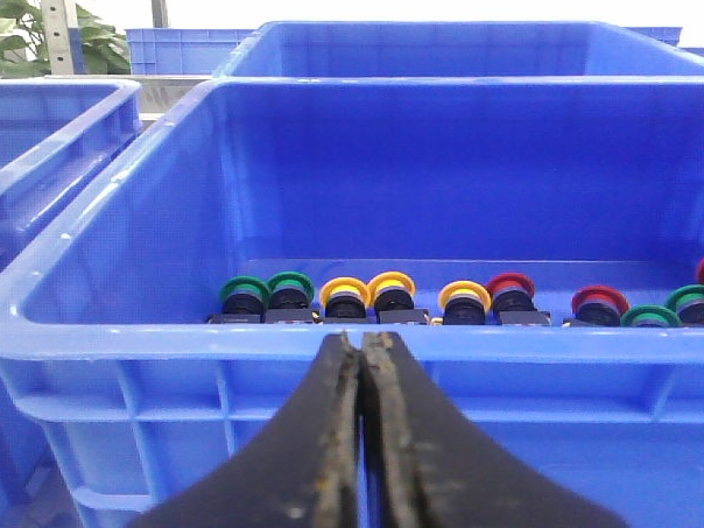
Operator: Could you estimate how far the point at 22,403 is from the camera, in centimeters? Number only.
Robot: 18.9
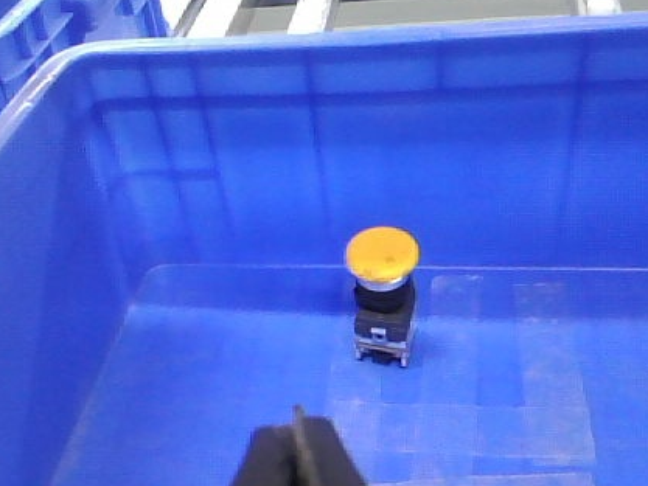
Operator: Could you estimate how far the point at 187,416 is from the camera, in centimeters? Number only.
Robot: 42.9
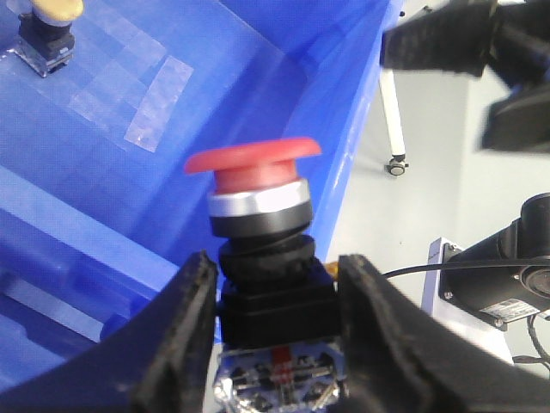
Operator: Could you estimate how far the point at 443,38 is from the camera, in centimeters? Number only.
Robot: 23.2
